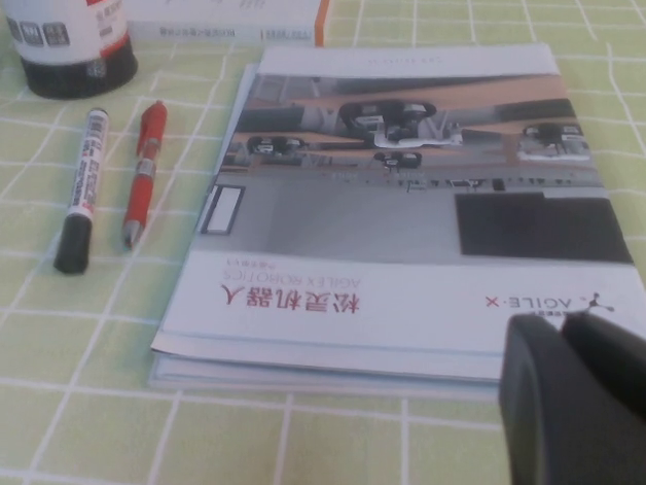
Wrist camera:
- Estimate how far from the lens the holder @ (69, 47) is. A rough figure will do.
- Approximately 42 cm
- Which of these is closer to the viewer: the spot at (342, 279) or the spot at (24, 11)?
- The spot at (342, 279)
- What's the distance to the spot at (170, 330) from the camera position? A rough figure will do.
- Approximately 27 cm
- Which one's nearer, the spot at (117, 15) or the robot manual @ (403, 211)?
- The robot manual @ (403, 211)
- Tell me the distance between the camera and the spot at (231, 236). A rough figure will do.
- Approximately 32 cm
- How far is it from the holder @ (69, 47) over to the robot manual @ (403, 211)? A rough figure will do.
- Approximately 26 cm
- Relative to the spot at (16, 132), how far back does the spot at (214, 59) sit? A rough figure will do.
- Approximately 7 cm
